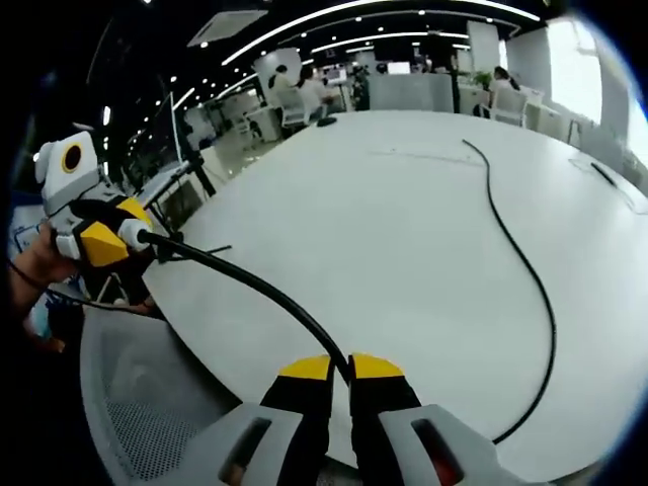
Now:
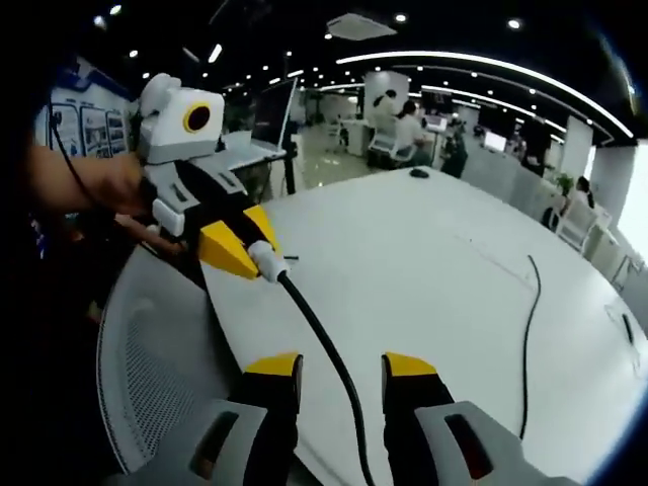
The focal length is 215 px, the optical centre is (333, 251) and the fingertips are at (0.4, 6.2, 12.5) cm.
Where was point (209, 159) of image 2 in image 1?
[95, 189]
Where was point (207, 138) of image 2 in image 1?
[86, 171]
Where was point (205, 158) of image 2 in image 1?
[91, 189]
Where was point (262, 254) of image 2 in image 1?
[126, 228]
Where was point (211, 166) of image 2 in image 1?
[96, 192]
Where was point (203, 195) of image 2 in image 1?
[87, 214]
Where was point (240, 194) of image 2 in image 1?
[117, 198]
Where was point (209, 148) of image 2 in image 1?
[92, 179]
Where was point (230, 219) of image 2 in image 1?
[104, 217]
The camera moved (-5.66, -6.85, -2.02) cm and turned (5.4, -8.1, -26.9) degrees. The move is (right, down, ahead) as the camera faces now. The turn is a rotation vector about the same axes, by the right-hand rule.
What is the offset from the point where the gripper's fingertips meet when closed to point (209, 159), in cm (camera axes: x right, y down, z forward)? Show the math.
In image 1: (95, 189)
Lens distortion: too large to triangulate
Estimated depth ≈ 15.8 cm
Right of the camera ≈ -11.3 cm
Down from the camera ≈ -8.4 cm
From the fingertips = (right, down, depth) - fingertips = (-11.3, -8.4, 15.8) - (0.4, 6.2, 12.5) = (-11.7, -14.6, 3.3) cm
Between the fingers? no
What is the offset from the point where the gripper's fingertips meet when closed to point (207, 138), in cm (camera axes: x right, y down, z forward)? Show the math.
In image 1: (86, 171)
Lens distortion: too large to triangulate
Estimated depth ≈ 13.9 cm
Right of the camera ≈ -10.7 cm
Down from the camera ≈ -9.6 cm
From the fingertips = (right, down, depth) - fingertips = (-10.7, -9.6, 13.9) - (0.4, 6.2, 12.5) = (-11.1, -15.8, 1.4) cm
Between the fingers? no
